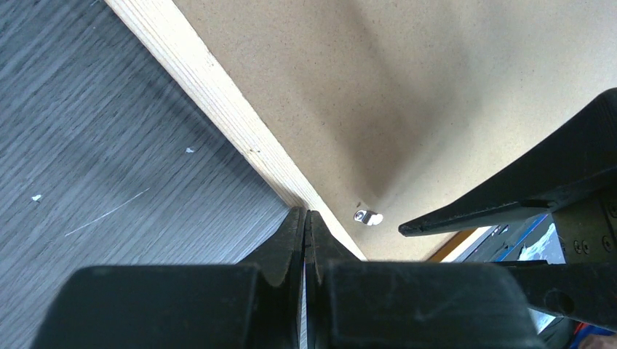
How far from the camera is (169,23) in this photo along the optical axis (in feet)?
0.310

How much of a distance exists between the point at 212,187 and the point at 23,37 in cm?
8.1

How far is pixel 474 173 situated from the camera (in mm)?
225

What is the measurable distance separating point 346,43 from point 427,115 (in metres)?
0.070

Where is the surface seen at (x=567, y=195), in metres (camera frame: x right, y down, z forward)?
(0.094, 0.007, 0.113)

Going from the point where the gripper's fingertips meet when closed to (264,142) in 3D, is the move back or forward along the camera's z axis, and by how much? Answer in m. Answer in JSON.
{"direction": "back", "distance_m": 0.024}

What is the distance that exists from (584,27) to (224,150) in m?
0.244

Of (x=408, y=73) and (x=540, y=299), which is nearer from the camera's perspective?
(x=540, y=299)

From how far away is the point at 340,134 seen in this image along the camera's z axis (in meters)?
0.154

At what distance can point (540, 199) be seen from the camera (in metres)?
0.118

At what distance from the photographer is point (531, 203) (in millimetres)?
121

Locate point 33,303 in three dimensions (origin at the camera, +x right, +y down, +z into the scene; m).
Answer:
(-0.116, 0.054, 0.132)

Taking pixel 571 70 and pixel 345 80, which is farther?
pixel 571 70

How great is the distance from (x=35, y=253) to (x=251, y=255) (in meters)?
0.097

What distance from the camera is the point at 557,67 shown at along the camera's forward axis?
8.31 inches

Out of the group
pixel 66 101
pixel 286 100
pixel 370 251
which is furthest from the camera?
pixel 370 251

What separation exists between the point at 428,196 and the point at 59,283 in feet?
0.679

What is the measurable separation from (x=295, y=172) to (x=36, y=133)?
93 mm

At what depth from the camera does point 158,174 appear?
0.425 feet

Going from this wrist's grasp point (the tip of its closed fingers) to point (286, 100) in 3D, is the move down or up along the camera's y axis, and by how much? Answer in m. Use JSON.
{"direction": "up", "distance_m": 0.050}

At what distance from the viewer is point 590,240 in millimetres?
129

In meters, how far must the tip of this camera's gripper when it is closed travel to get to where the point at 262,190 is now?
0.025

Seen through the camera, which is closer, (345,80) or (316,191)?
(345,80)

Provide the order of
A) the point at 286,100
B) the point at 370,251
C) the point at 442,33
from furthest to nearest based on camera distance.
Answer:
the point at 370,251
the point at 442,33
the point at 286,100

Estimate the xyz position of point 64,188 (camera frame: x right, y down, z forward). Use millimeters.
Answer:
(-91, 4, 116)

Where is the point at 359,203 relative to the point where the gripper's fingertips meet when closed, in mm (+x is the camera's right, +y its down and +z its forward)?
(32, -2, 34)

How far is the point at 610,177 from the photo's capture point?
0.096m
